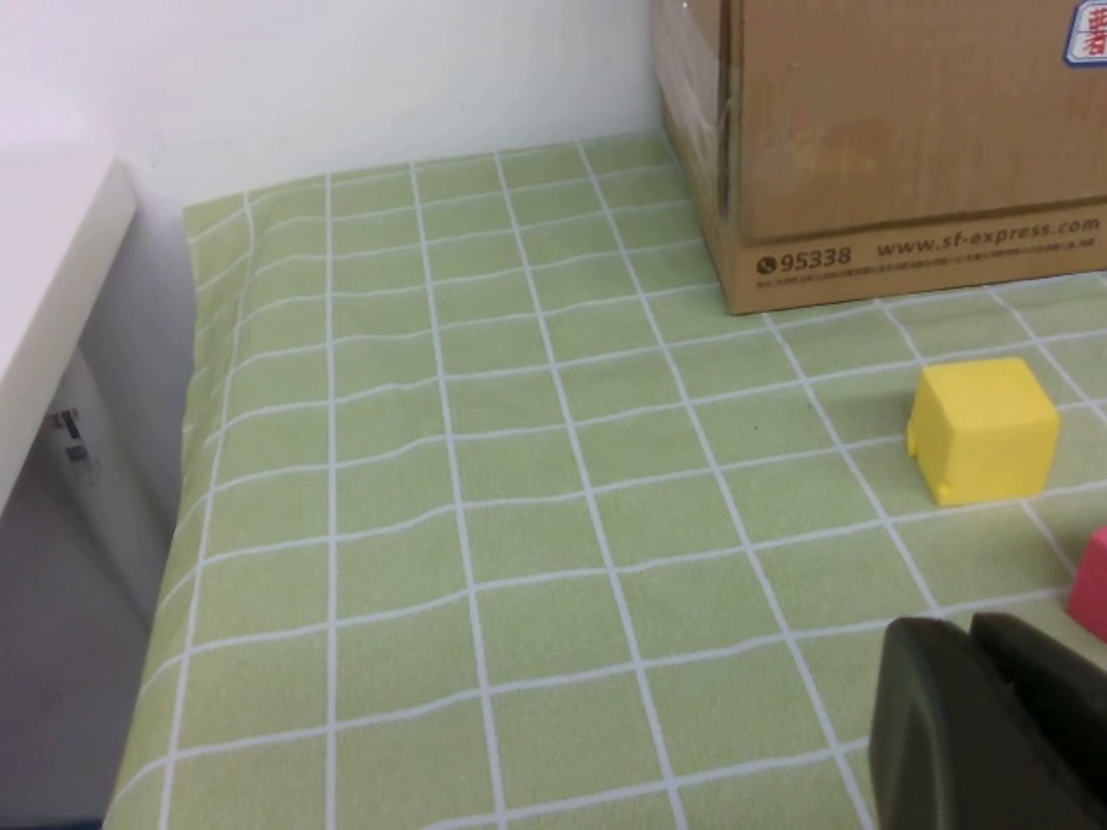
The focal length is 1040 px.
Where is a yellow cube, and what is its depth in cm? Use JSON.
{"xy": [983, 429], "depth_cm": 33.9}
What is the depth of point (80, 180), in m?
0.568
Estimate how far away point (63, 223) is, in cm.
53.3
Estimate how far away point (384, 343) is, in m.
0.461
